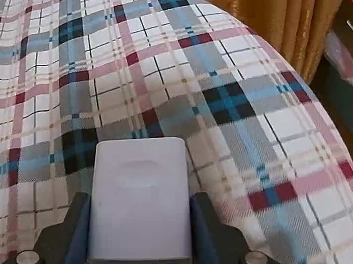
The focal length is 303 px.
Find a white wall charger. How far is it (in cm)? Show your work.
Location: (139, 202)
Edges: (89, 219), (189, 217)
Span in pixels = √((189 − 89)² + (219 − 217)²) = 100 px
True span ≈ 3.7 cm
Distance from the camera = focal length × true span ÷ span in pixels = 303 × 3.7 ÷ 100 = 11.2 cm
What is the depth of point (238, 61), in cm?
16.6
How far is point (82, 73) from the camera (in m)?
0.190
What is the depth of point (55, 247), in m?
0.084
